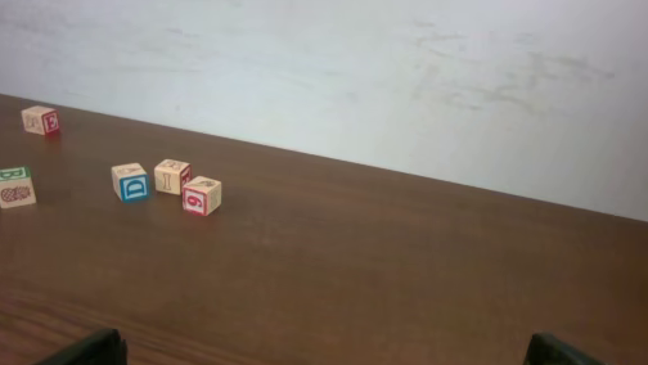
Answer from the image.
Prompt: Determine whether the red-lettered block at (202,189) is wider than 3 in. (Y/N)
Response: N

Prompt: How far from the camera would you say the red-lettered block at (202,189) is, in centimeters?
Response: 44.6 cm

